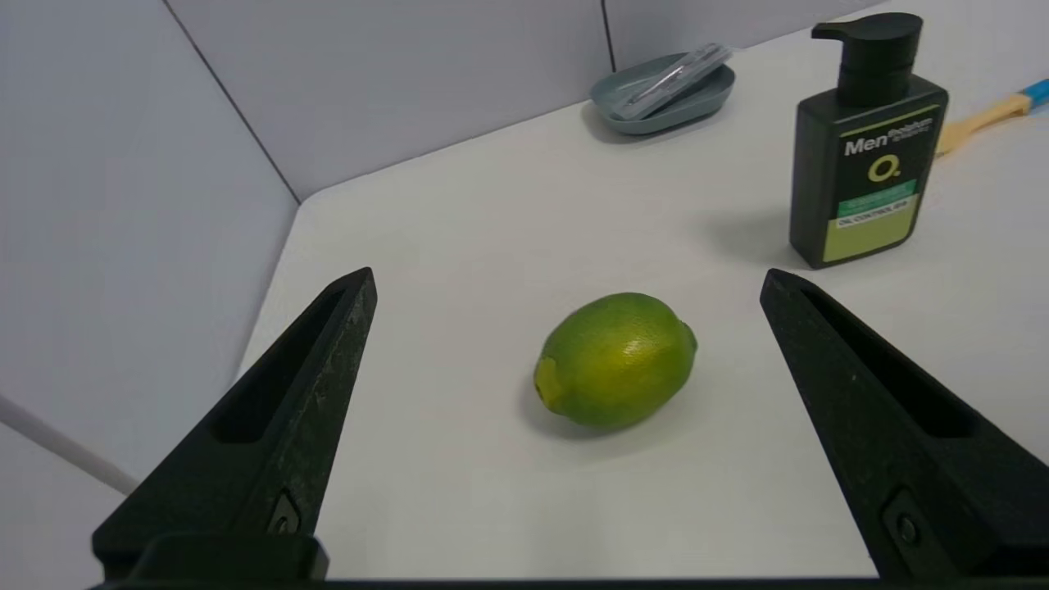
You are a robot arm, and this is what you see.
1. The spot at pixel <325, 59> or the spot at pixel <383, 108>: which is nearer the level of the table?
the spot at pixel <383, 108>
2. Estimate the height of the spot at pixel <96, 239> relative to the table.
14 centimeters
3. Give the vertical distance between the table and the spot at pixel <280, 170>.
4 centimeters
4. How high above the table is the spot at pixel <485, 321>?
0 centimeters
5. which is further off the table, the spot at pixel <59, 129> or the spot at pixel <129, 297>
the spot at pixel <59, 129>
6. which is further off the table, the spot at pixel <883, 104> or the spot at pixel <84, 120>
the spot at pixel <84, 120>
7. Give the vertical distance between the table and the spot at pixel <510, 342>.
0 centimeters
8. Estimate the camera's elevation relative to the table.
25 centimeters
